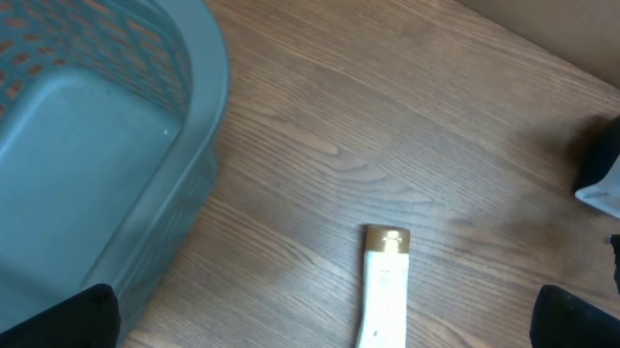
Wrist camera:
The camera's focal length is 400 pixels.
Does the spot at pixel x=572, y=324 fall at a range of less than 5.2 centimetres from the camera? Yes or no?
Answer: no
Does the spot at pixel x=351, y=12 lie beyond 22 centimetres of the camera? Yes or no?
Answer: yes
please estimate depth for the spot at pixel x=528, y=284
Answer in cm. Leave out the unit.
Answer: 46.5
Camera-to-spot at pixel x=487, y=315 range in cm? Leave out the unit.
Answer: 45.7
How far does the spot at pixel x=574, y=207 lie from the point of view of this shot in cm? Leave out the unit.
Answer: 48.0
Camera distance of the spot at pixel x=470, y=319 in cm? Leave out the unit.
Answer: 45.6
